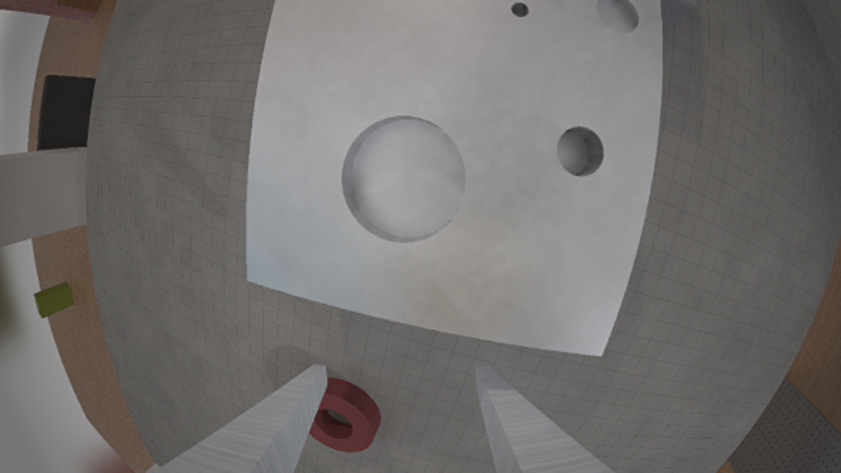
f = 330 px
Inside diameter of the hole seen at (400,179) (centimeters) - 4 cm
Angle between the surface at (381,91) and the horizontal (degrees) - 0°
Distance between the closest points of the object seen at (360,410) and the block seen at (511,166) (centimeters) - 10 cm
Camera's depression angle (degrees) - 74°
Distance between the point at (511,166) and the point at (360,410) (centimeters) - 19 cm
